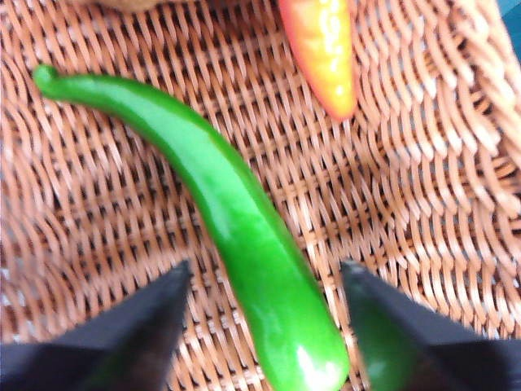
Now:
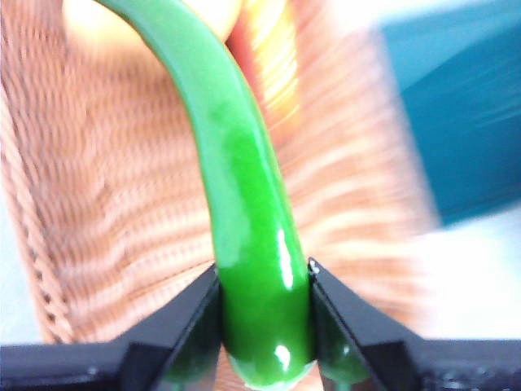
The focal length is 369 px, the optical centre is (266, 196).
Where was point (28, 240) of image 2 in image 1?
out of view
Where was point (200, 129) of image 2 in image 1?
moved
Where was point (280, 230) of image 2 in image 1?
moved
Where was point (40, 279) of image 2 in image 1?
out of view
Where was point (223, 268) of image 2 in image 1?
moved
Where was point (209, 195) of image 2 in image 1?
moved
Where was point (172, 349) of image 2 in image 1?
on the gripper
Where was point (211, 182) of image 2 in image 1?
moved
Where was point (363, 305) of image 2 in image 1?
on the gripper
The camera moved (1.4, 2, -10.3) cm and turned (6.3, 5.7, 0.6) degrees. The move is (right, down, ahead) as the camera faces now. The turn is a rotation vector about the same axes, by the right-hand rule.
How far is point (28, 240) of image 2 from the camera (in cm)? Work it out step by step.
Same point in image 1: out of view, so can't triangulate
Estimated depth ≈ 18.9 cm
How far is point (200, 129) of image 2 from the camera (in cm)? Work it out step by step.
Same point in image 1: it moved, so can't triangulate
Estimated depth ≈ 10.8 cm
